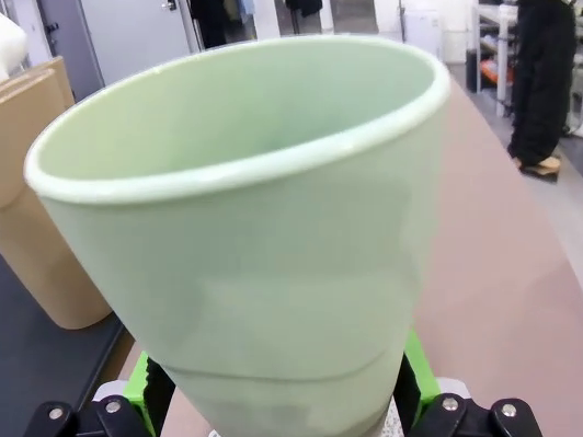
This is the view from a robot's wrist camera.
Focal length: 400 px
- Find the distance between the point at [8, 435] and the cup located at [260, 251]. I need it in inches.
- About 9.0 inches, straight-line.
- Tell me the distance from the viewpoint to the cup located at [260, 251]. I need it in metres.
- Somewhere near 0.055 metres.
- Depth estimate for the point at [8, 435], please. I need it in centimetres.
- About 16.4 centimetres.
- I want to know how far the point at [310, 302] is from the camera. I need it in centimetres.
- I'd estimate 6.2 centimetres.
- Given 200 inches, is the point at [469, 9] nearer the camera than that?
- yes
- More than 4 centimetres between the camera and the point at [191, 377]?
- yes
